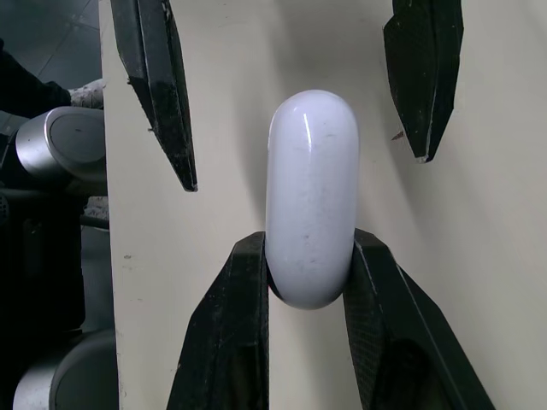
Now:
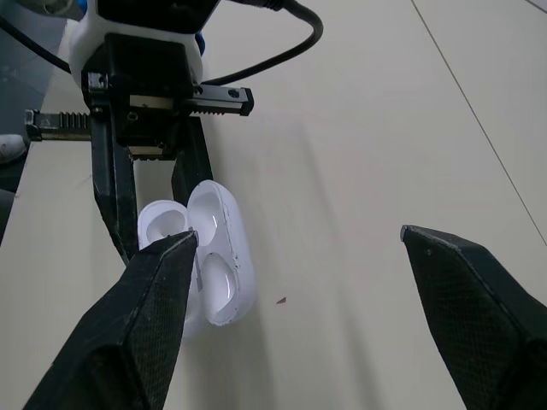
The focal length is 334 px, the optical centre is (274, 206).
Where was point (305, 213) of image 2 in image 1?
hidden
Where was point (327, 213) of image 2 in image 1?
hidden
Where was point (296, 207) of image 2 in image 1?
hidden
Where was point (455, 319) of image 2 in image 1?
on the gripper
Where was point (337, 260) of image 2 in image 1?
[478, 91]
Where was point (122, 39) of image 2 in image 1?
out of view
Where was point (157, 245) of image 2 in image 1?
on the gripper
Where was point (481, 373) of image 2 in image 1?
on the gripper
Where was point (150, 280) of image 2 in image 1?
on the gripper
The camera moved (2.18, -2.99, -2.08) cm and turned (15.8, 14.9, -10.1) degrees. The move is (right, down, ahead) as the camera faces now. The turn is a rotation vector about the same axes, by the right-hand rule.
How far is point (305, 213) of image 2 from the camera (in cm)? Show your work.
Same point in image 1: hidden, so can't triangulate
Depth ≈ 24.4 cm
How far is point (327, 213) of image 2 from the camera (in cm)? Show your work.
Same point in image 1: hidden, so can't triangulate
Depth ≈ 24.8 cm
